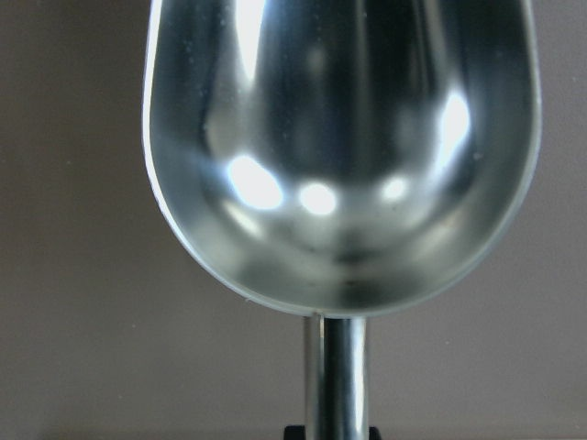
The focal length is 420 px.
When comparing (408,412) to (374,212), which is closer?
(374,212)

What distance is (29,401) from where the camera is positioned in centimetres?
22.4

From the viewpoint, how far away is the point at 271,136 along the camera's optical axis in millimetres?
125

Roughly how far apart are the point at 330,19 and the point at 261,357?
0.158 metres

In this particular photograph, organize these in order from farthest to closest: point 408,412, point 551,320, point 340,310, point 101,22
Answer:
point 408,412
point 551,320
point 101,22
point 340,310

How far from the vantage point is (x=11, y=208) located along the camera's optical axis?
0.185 meters

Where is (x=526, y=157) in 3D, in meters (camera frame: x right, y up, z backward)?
(0.067, 0.018, -0.123)

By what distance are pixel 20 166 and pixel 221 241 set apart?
0.114 m

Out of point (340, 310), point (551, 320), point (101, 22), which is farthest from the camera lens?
point (551, 320)

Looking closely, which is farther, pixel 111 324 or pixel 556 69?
pixel 111 324

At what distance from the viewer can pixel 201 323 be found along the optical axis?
0.674 feet

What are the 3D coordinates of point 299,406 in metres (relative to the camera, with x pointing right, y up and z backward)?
(0.003, -0.099, -0.224)

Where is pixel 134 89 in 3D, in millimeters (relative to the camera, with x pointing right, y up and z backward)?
(-63, 51, -166)

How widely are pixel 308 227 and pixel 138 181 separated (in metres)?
0.092

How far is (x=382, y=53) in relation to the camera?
4.84 inches

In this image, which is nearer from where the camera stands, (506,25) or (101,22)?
(506,25)

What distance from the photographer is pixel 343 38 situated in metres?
0.122

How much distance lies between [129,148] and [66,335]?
0.103m

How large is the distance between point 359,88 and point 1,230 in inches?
6.63

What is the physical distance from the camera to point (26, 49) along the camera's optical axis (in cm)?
16.1

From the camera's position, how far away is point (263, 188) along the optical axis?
12.5 cm

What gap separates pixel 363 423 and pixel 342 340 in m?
0.021

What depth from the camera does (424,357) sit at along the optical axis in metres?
0.212
